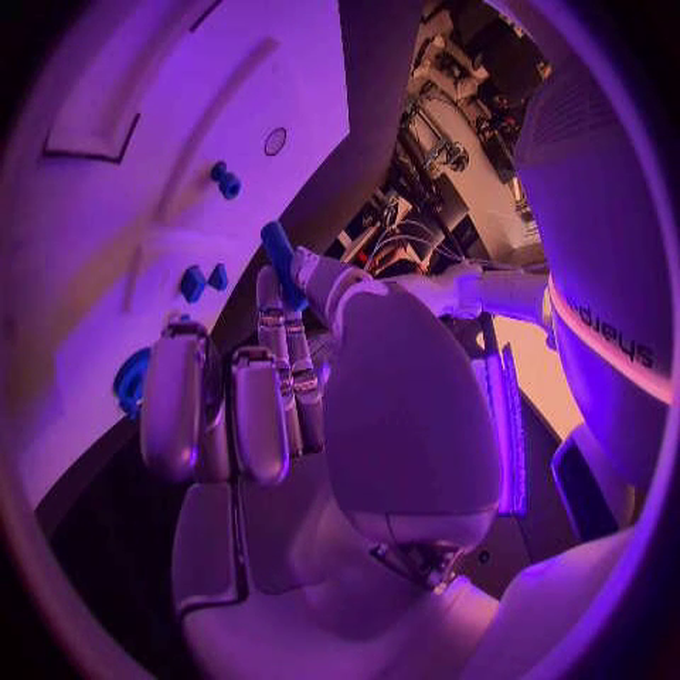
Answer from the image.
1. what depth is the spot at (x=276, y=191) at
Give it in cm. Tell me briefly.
Depth: 17.7 centimetres.
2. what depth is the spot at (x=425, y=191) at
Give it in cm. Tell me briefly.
Depth: 47.8 centimetres.
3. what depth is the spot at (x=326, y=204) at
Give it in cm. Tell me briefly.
Depth: 33.0 centimetres.
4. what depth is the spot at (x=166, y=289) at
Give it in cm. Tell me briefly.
Depth: 12.5 centimetres.
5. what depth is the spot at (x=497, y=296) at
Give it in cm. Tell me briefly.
Depth: 35.6 centimetres.
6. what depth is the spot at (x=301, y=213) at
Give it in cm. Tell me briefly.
Depth: 27.5 centimetres.
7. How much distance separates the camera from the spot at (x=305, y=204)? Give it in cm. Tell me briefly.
About 26.2 centimetres from the camera.
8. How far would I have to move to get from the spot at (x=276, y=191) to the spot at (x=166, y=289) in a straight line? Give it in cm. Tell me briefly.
Roughly 13.5 centimetres in a straight line.
